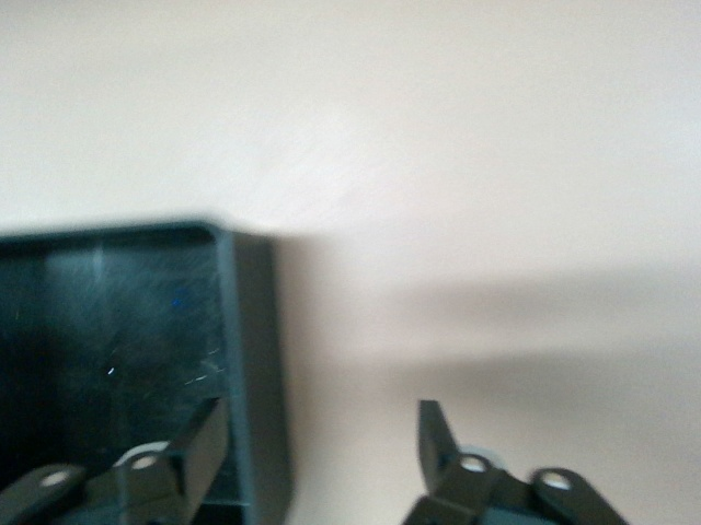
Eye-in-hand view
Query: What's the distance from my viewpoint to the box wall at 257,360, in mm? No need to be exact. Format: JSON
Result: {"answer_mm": 266}
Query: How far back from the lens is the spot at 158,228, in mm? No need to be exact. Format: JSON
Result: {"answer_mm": 241}
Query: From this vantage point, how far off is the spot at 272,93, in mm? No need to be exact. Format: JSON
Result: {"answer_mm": 316}
